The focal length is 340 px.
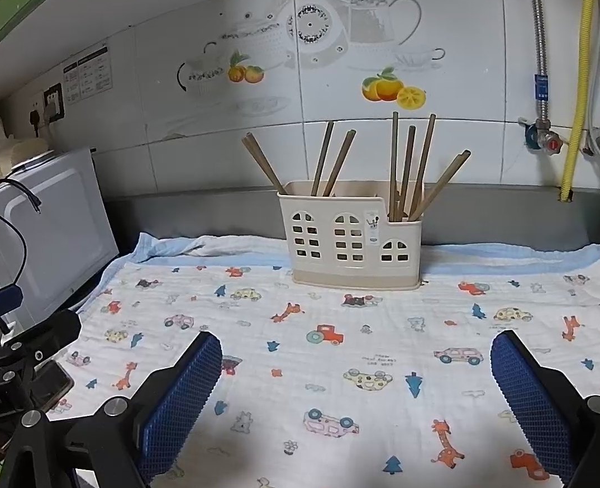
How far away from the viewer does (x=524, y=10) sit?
14.12 inches

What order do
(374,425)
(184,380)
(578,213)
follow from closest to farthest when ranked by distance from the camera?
(184,380), (374,425), (578,213)

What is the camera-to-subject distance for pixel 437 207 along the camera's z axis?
530mm

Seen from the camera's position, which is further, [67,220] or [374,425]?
[67,220]

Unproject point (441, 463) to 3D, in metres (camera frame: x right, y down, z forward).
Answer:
(0.115, 0.194, 0.239)

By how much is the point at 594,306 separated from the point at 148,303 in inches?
27.02

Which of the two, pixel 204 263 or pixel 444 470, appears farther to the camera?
pixel 204 263

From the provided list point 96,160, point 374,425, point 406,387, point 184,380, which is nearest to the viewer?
point 184,380

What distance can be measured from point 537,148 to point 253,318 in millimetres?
520

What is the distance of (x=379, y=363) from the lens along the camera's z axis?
36.1 centimetres

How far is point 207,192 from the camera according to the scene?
2.072ft

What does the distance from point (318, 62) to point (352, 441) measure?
52.0 centimetres

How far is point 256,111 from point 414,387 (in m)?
0.48

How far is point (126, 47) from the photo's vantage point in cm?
55.0

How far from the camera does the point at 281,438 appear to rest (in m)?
0.29

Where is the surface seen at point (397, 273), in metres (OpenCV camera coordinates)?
(0.136, 0.042, 0.469)

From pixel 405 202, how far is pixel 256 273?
0.27 meters

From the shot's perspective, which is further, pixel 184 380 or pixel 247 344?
pixel 247 344

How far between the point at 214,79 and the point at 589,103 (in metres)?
0.64

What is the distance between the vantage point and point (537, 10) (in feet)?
1.05

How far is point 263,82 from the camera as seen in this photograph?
53.1 centimetres

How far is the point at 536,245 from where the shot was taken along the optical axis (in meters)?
0.51

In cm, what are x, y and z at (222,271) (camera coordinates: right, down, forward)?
(-13.6, 4.7, 59.2)
